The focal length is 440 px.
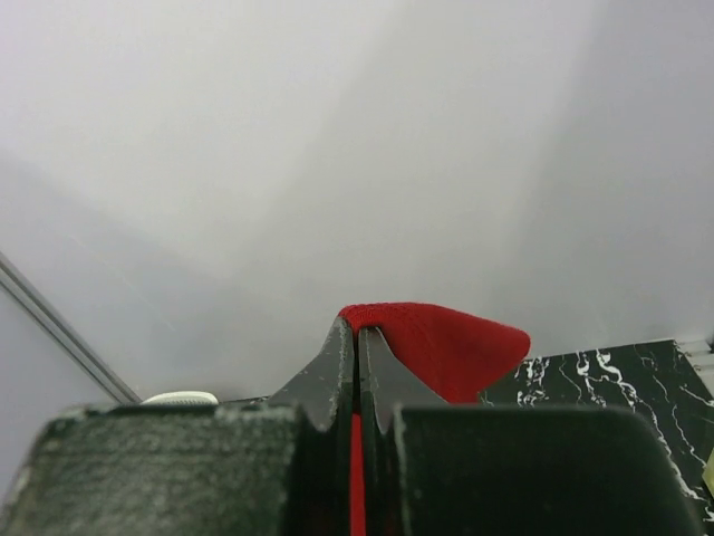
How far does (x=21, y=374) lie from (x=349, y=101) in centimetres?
77.5

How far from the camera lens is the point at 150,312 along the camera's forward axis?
2.749ft

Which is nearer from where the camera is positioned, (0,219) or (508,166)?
(508,166)

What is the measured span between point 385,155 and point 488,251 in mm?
224

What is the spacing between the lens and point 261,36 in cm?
53.2

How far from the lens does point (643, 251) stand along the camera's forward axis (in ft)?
2.163

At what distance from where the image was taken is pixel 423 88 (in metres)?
0.550

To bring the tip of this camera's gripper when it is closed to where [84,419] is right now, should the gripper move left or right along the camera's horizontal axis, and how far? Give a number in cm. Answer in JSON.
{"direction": "left", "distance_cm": 2.0}

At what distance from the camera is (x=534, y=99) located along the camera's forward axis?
545 millimetres

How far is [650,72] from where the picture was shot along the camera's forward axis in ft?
1.686

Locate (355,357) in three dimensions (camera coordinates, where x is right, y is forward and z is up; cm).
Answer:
(-0.2, 11.3, -2.2)

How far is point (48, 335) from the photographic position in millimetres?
860

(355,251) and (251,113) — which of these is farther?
(355,251)

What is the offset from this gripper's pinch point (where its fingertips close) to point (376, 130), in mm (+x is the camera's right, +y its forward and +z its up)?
(22, 438, 211)

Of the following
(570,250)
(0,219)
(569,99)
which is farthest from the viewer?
(0,219)

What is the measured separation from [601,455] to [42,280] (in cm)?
99.7

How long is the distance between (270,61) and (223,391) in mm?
705

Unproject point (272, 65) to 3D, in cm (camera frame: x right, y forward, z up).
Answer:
(-11.2, 55.1, 26.3)

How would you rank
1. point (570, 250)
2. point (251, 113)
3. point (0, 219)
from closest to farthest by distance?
1. point (251, 113)
2. point (570, 250)
3. point (0, 219)

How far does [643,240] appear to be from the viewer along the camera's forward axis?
649 millimetres

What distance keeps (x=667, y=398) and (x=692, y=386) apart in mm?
44

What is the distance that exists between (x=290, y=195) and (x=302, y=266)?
0.430 ft

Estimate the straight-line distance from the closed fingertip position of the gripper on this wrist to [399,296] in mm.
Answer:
613

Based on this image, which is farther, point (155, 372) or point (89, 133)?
point (155, 372)

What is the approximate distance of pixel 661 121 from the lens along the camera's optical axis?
54.5cm

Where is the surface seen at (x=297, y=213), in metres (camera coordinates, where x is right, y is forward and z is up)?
(-0.099, 0.676, 0.091)

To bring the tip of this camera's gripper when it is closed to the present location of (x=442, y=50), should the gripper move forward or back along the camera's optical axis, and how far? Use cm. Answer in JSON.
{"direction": "forward", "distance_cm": 37.3}
